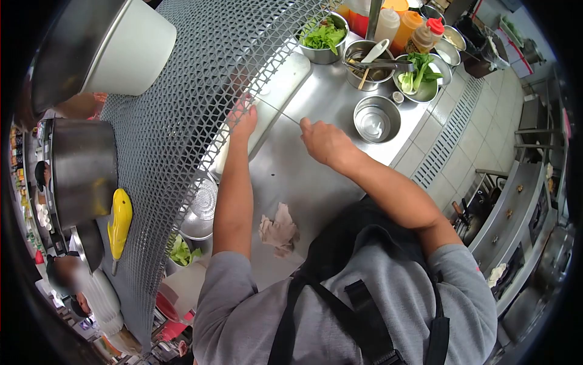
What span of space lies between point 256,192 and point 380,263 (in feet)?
1.447

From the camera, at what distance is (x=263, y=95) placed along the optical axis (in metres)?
0.506

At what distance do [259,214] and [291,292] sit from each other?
0.381 meters

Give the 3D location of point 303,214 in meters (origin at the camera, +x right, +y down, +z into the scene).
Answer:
(0.024, 0.104, 0.559)

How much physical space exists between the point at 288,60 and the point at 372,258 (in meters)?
0.547

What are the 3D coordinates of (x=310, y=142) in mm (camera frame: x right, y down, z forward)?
(28, -68, 337)

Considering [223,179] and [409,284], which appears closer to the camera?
[409,284]

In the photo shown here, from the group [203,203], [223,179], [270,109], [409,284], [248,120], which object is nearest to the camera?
[409,284]

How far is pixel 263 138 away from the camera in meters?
0.556

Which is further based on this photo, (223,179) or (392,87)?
(392,87)

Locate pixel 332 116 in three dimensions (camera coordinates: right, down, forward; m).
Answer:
(0.105, -0.181, 0.500)

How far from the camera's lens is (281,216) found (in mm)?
548

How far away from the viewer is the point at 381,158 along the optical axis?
0.504 meters

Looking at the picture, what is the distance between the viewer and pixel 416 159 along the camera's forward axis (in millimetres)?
1204

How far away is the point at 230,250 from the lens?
299 millimetres

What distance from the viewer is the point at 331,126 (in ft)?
1.137

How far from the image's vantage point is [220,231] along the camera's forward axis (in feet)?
1.056

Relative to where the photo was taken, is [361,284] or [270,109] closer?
[361,284]

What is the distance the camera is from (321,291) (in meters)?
0.213

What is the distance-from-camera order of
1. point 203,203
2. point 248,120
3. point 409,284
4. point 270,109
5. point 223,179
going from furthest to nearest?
point 203,203 > point 270,109 > point 248,120 > point 223,179 > point 409,284

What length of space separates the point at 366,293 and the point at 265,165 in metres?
0.459

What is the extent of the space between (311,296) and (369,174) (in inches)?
8.06

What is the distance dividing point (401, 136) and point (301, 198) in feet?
1.171
